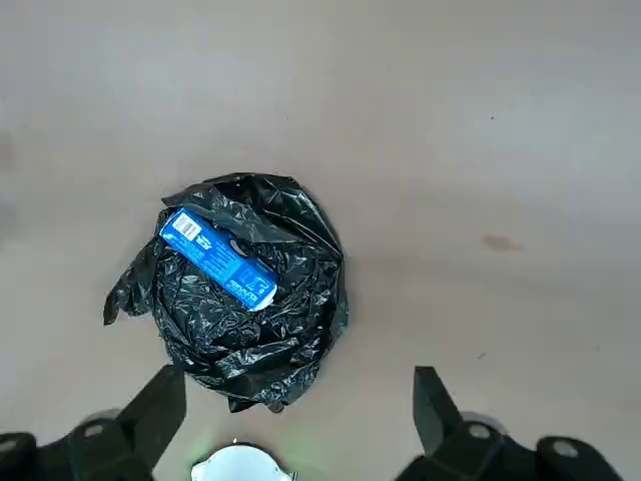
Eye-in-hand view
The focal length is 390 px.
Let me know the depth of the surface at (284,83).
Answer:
The range from the camera to the surface at (284,83) is 549 millimeters.
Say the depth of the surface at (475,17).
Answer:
From where the picture was taken, the surface at (475,17) is about 525 millimeters away.
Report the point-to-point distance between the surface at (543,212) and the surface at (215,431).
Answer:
The direct distance between the surface at (543,212) and the surface at (215,431) works out to 681 millimeters.
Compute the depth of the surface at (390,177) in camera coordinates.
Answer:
The surface at (390,177) appears at a camera distance of 587 millimeters.
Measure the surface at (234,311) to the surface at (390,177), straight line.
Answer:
The surface at (234,311) and the surface at (390,177) sit about 327 millimeters from each other.
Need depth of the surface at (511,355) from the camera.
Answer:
In this image, the depth of the surface at (511,355) is roughly 672 millimeters.
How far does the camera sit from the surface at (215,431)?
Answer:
Relative to the camera, the surface at (215,431) sits at a depth of 717 millimeters.
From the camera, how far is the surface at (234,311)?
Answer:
Along the camera's viewing axis, the surface at (234,311) is 639 millimeters out.
